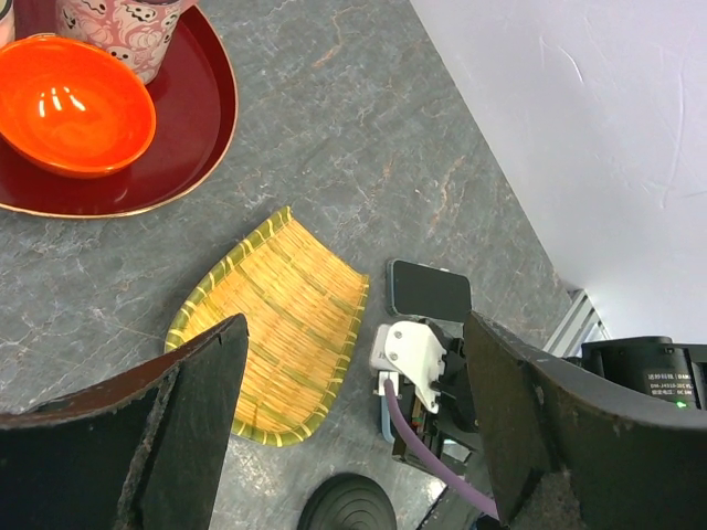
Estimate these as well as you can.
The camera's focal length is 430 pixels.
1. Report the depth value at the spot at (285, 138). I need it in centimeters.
I'd estimate 51.2cm.
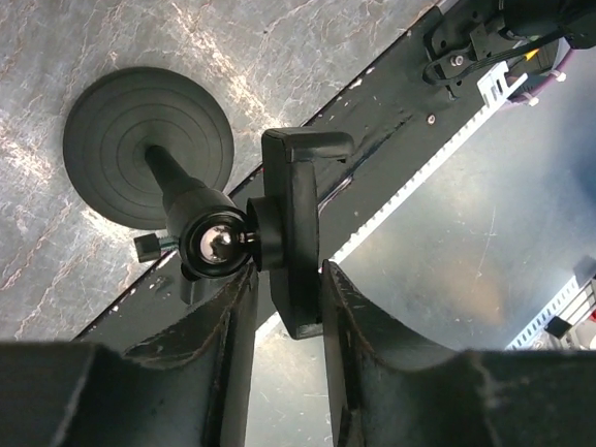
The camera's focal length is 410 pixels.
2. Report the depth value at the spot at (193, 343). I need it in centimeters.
I'd estimate 7.7cm.
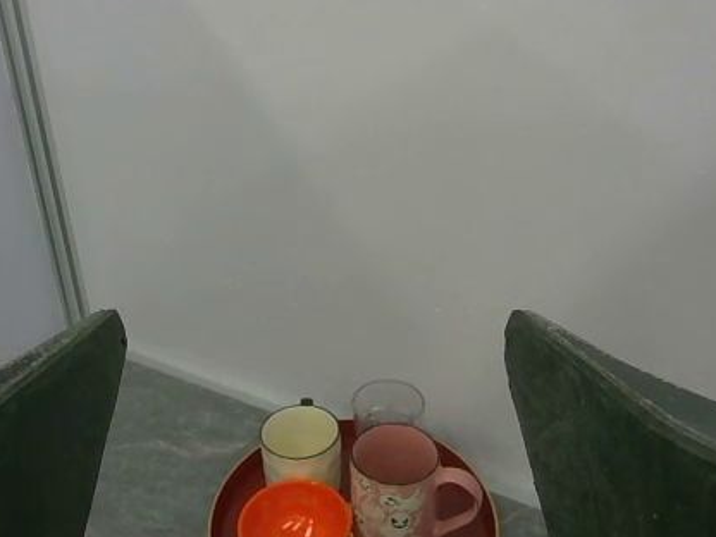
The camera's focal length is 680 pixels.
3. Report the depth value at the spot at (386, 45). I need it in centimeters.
I'd estimate 66.0cm.
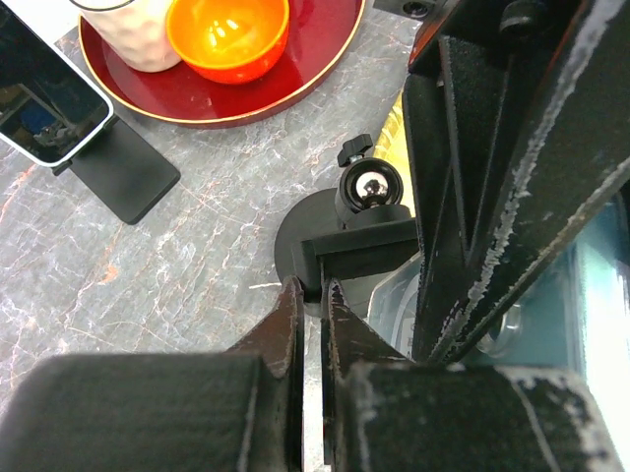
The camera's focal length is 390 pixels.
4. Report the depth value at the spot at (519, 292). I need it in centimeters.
I'd estimate 7.1cm.
